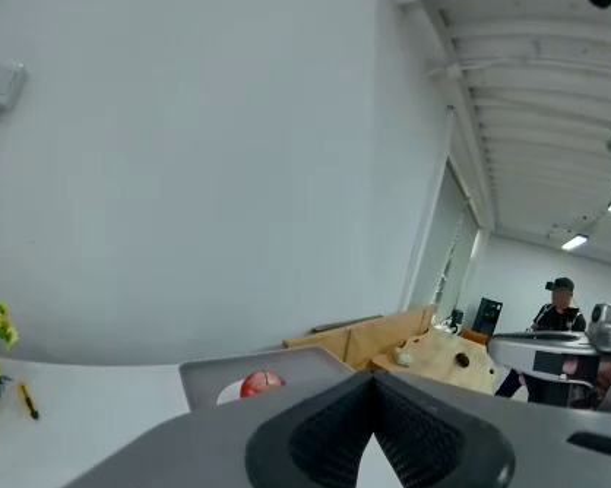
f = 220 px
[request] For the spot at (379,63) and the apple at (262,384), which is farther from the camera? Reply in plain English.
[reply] Of the spot at (379,63) and the apple at (262,384), the camera is farther from the spot at (379,63).
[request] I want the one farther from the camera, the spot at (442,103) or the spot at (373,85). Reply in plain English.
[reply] Of the spot at (442,103) and the spot at (373,85), the more remote from the camera is the spot at (442,103).
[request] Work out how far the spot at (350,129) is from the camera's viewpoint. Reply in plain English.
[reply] The camera is separated from the spot at (350,129) by 84.3 centimetres.
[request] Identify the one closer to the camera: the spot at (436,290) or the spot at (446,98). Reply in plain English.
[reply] Depth-wise, of the spot at (436,290) and the spot at (446,98), the nearer is the spot at (446,98).
